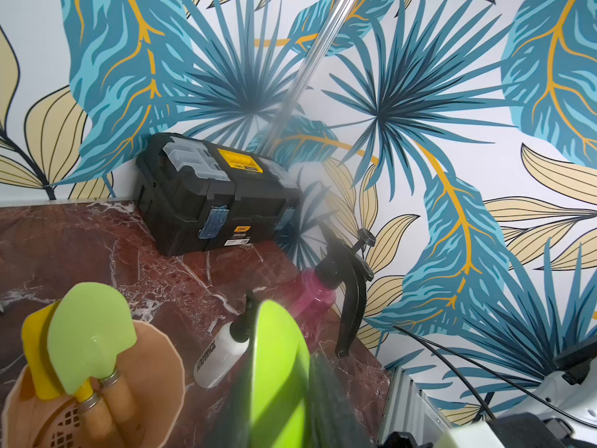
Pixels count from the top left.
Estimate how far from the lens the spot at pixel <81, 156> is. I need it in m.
0.460 m

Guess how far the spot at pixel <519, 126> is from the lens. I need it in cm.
55.7 cm

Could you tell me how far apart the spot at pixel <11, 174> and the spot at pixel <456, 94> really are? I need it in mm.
901 mm

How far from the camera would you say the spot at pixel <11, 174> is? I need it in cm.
39.6 cm

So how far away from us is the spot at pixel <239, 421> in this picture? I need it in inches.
2.4 in

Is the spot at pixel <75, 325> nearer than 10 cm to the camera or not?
no

